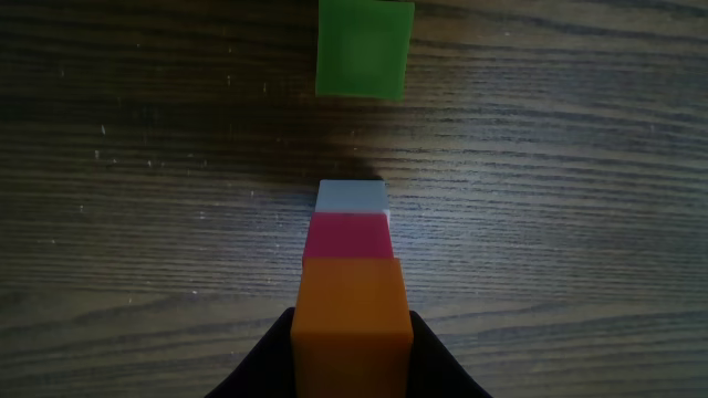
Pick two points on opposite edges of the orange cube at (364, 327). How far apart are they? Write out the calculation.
True span ≈ 2.6 cm
Edge pixels: (292, 327), (410, 327)
Span in the image = 410 − 292 = 118 px
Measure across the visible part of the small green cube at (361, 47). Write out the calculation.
True span ≈ 2.4 cm
Edge pixels: (319, 45), (407, 51)
Span in the image = √((407 − 319)² + (51 − 45)²) = 88 px
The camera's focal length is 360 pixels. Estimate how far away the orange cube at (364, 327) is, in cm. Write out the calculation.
Distance = focal length × true span / span in the image = 360 × 2.6 / 118 = 7.9 cm
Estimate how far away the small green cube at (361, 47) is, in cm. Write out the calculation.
Distance = focal length × true span / span in the image = 360 × 2.4 / 88 = 9.8 cm
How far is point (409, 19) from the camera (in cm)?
9.6
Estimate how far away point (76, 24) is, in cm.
12.1
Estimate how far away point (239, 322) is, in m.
0.176
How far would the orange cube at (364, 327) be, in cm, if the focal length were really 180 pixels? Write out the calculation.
Distance = focal length × true span / span in the image = 180 × 2.6 / 118 = 4.0 cm
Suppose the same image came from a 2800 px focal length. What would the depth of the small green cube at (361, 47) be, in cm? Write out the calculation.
Distance = focal length × true span / span in the image = 2800 × 2.4 / 88 = 76.4 cm
